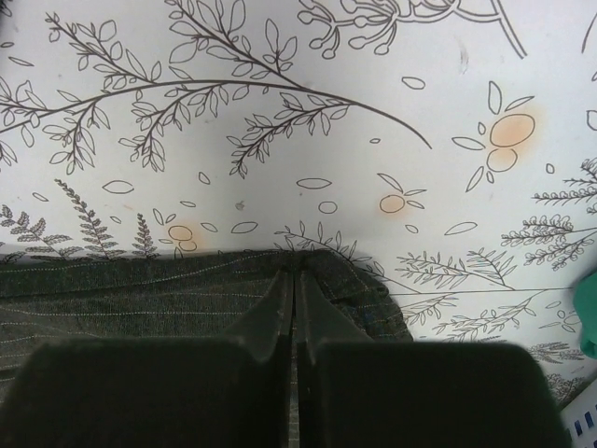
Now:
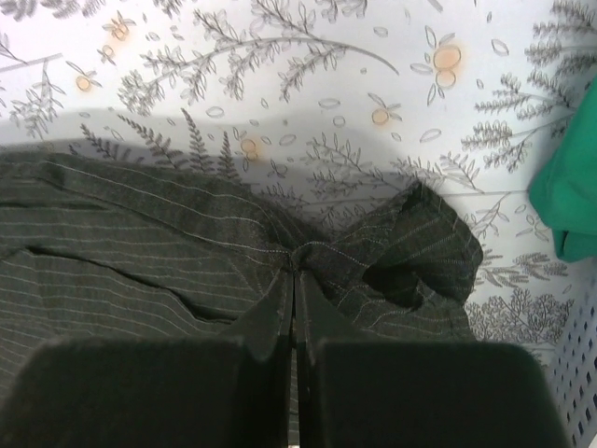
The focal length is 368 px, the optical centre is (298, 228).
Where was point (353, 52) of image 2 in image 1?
[360, 112]
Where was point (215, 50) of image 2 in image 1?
[106, 94]
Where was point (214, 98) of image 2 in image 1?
[112, 167]
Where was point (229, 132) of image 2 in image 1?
[147, 214]
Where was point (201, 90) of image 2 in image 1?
[86, 153]
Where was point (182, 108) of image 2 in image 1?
[57, 180]
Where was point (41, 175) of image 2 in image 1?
out of view
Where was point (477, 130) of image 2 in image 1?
[527, 224]
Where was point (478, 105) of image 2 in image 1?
[538, 195]
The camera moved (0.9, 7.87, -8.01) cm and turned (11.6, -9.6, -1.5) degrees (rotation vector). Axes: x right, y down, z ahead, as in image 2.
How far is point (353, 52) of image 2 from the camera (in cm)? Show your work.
In image 1: (360, 112)
Lens distortion: small
Corrected for the turn = (360, 112) rotated by (-11.6, 9.6, 1.5) degrees = (424, 189)
Disparity in y = 189 - 52 = 137 px
Pixels from centre = 189 - 228 = -39 px
Depth = (focal length * move down - pixels from centre * move ahead) / disparity = (368 * 7.87 - (-39) * (-8.01)) / 137 = (2896.16 - 312.39) / 137 = 2583.77 / 137 = 18.9 cm
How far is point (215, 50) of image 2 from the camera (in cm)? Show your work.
In image 1: (106, 94)
Lens distortion: small
Corrected for the turn = (106, 94) rotated by (-11.6, 9.6, 1.5) degrees = (188, 176)
Disparity in y = 176 - 50 = 126 px
Pixels from centre = 176 - 228 = -52 px
Depth = (focal length * move down - pixels from centre * move ahead) / disparity = (368 * 7.87 - (-52) * (-8.01)) / 126 = (2896.16 - 416.52) / 126 = 2479.64 / 126 = 19.7 cm
